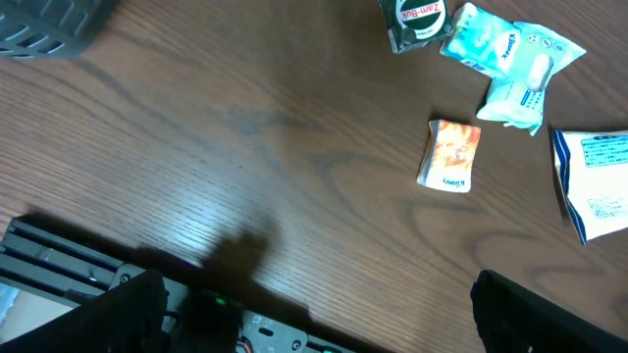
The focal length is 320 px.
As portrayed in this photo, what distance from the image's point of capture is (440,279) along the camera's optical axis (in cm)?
37.9

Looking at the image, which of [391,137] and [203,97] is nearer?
[203,97]

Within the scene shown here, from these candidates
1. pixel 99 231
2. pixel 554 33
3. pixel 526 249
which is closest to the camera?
pixel 99 231

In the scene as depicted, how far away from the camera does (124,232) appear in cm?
32.4

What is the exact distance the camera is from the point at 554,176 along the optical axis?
39.3 cm

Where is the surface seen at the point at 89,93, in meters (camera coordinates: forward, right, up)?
(0.309, -0.222, 0.082)

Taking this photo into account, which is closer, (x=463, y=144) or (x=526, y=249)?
(x=463, y=144)

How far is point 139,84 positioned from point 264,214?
181mm

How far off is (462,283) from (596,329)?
36.0cm

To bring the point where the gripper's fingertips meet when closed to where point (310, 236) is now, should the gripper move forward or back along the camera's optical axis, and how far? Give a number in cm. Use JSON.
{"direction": "forward", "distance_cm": 25.7}

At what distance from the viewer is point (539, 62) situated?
34.4 centimetres

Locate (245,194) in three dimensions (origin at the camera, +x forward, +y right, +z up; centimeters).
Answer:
(33.9, -7.5, -1.8)

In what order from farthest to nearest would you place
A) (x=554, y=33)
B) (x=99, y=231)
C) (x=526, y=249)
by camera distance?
(x=526, y=249) > (x=554, y=33) > (x=99, y=231)

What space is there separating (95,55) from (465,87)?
39.3cm

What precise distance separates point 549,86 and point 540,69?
0.06 m

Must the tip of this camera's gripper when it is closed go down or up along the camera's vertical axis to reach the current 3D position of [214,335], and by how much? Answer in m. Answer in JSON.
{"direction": "down", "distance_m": 0.125}

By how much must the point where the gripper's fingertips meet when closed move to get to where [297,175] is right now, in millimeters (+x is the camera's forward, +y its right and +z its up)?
(250, -19, 36)

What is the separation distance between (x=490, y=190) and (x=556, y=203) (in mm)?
96

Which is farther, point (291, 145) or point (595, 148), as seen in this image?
point (595, 148)

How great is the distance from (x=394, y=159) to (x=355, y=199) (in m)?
0.06

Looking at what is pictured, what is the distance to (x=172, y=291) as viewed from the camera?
30.8 cm

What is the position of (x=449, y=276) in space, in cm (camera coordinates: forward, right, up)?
(38.1, 16.0, -11.9)

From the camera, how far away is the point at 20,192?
30.7 centimetres

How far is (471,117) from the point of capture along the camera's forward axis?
37.1cm

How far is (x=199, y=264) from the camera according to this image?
13.27 inches

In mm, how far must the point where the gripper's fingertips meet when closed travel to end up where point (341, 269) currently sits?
276

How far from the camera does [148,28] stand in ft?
1.03
